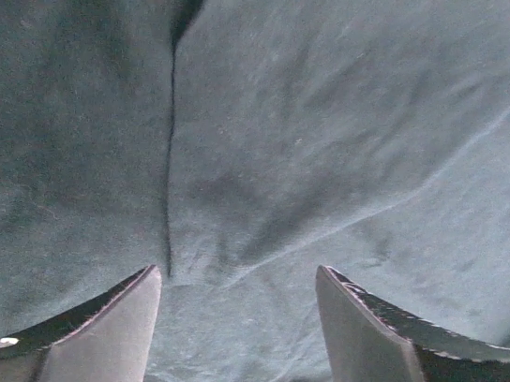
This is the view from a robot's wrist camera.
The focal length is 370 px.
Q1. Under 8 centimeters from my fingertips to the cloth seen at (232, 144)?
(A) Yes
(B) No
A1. A

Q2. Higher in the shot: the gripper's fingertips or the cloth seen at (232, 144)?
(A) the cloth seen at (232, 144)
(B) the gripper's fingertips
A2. A

